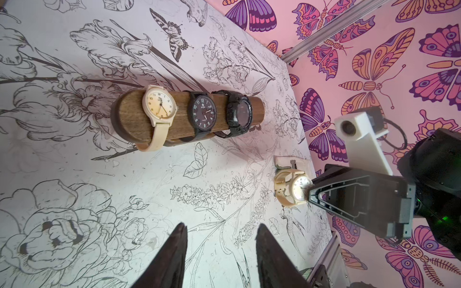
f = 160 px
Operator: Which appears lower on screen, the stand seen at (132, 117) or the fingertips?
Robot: In the camera image, the fingertips appear lower than the stand seen at (132, 117).
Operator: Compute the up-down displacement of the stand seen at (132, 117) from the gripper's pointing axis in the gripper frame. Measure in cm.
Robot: A correction of 4.0 centimetres up.
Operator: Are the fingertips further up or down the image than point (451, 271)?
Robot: In the image, the fingertips appear further up.
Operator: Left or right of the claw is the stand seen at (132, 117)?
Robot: Left, as far as I can tell.
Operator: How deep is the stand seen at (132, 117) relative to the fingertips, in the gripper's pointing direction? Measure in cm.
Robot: 7.8 centimetres from the fingertips.
